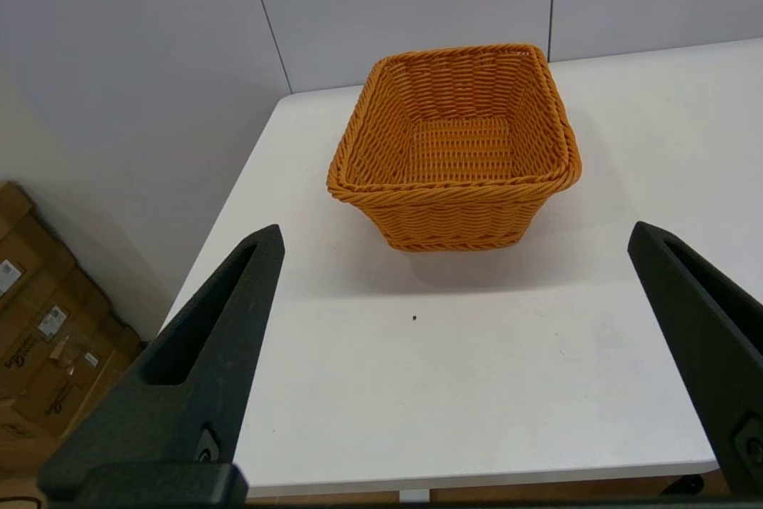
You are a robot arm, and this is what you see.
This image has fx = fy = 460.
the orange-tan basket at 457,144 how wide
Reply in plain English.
About 199 mm, judging by the image.

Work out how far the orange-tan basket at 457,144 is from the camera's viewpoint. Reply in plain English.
Its depth is about 541 mm.

